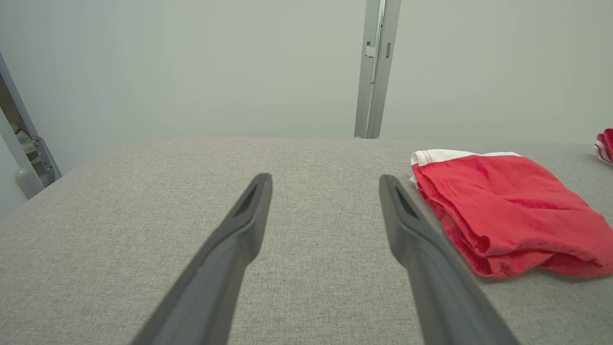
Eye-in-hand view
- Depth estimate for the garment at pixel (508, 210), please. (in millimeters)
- About 237 millimeters.
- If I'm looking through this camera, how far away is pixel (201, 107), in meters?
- About 0.771 meters.
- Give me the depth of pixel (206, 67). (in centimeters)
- About 71.0 centimeters.
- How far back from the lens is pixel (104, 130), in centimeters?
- About 81.8 centimeters.
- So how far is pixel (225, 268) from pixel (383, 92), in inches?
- About 29.3 inches.
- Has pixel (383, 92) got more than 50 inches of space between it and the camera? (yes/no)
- No.
